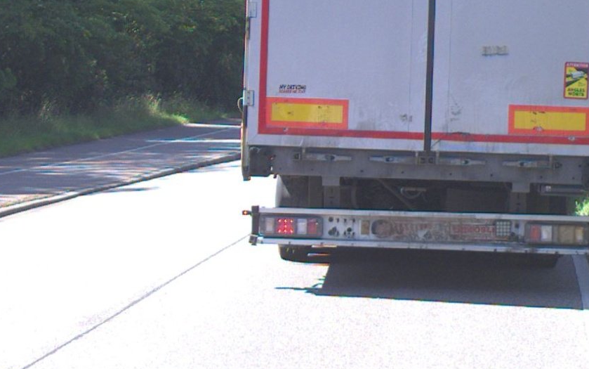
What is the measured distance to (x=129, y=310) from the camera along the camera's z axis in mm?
15375

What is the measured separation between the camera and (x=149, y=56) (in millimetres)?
78376

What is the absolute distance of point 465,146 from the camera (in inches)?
629

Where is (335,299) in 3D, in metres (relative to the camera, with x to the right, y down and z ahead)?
(0.28, 0.77, 16.28)

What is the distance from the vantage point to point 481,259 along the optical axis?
641 inches

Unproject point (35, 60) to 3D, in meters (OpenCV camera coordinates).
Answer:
(-7.14, -3.40, 66.26)

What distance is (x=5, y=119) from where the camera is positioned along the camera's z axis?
167 ft

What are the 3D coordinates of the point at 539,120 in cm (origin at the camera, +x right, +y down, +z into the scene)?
(163, -42, 1597)

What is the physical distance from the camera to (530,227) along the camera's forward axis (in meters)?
16.3

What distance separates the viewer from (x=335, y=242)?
16.4 meters

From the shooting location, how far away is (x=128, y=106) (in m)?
70.9

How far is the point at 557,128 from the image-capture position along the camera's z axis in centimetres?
1596
